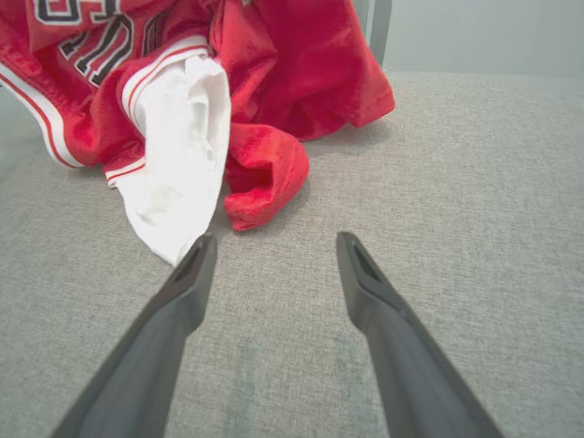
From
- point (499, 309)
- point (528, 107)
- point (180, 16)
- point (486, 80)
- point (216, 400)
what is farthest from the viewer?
point (486, 80)

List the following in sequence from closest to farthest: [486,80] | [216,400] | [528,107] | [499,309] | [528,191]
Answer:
[216,400] < [499,309] < [528,191] < [528,107] < [486,80]

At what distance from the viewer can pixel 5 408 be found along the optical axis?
0.468 feet

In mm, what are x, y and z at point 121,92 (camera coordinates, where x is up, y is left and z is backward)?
(87, 116, -193)

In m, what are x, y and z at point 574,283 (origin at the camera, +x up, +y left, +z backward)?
(-0.035, -0.153, -0.170)

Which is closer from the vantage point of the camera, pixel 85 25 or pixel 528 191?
pixel 85 25

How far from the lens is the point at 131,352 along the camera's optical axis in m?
0.060

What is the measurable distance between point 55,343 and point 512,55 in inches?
31.33

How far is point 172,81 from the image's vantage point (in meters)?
0.178

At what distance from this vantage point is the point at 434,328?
0.519 feet

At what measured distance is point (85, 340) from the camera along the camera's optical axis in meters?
0.160

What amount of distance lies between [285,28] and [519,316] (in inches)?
8.27

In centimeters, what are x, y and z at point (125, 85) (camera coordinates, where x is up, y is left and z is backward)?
(9.0, 11.1, -19.0)

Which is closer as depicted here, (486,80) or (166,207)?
(166,207)

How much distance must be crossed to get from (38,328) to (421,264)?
0.231 m

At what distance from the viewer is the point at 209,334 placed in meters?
0.159

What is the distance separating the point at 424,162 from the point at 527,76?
0.742 ft

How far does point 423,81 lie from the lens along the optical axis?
33.6cm

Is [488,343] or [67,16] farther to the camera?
[67,16]

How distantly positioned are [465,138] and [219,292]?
225mm

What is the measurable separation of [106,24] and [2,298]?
0.197 meters

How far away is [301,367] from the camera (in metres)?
0.149

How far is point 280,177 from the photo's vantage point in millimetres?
180
